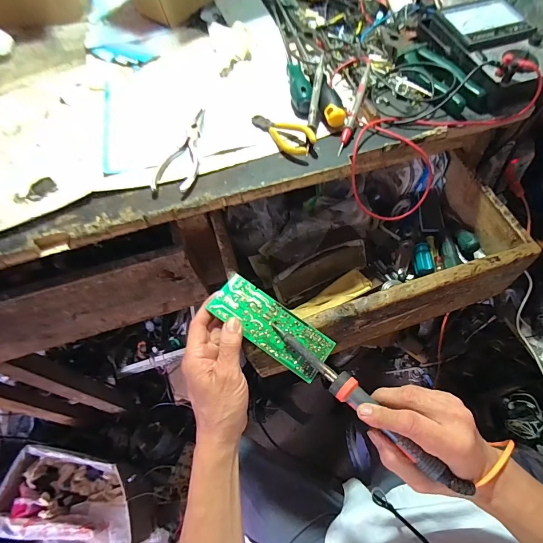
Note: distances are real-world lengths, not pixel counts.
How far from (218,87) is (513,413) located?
36.50 inches

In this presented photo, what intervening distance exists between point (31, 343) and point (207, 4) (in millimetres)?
610

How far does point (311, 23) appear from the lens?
1.862 ft

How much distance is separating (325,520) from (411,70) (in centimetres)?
64.2

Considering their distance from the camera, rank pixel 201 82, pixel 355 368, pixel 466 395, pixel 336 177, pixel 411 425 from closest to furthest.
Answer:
1. pixel 411 425
2. pixel 336 177
3. pixel 201 82
4. pixel 466 395
5. pixel 355 368

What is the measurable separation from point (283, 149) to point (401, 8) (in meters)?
0.344

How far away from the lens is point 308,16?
0.587 meters

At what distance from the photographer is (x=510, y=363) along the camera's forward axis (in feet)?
2.620

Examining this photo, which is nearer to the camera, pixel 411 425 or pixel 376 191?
pixel 411 425

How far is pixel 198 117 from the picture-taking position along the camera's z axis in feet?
1.566

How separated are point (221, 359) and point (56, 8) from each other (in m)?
0.653

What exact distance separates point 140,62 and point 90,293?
1.178 ft

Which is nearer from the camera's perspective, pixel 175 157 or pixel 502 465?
pixel 502 465

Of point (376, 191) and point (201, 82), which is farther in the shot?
point (376, 191)

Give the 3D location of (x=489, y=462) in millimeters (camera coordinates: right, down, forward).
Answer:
(208, 182, 287)

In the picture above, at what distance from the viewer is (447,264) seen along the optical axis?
48.5 centimetres

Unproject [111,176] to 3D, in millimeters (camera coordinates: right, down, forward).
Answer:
(-184, -109, 432)

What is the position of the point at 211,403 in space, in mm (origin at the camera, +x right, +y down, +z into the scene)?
(-57, 132, 335)

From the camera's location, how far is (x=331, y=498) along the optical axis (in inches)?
19.40

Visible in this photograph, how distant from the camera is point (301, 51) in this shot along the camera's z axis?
0.531 meters

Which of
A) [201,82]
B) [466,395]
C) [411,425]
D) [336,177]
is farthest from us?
[466,395]

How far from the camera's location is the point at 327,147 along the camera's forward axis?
0.428 meters

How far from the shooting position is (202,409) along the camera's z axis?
1.105ft
